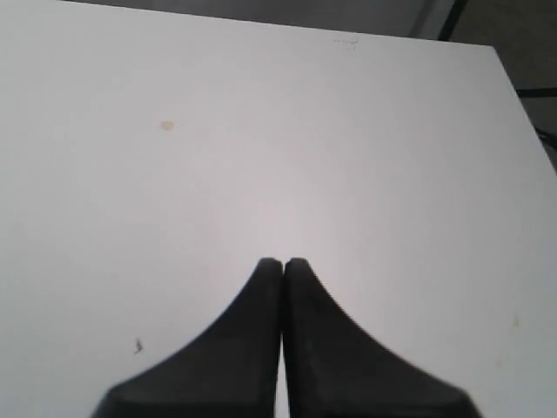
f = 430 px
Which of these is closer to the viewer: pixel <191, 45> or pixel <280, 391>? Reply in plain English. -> Pixel <280, 391> is nearer the lens.
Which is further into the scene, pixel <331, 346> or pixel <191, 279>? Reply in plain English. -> Pixel <191, 279>, by depth.
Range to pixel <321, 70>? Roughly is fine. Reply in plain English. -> It's roughly 390mm from the lens.
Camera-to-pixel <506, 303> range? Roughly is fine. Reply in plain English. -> The camera is 280mm from pixel <506, 303>.
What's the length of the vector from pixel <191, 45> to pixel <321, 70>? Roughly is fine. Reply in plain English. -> Around 119mm, point to point.
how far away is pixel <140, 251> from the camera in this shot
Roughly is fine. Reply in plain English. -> Roughly 264mm from the viewpoint.
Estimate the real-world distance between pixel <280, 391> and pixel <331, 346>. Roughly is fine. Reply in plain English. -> Estimated: 176mm.
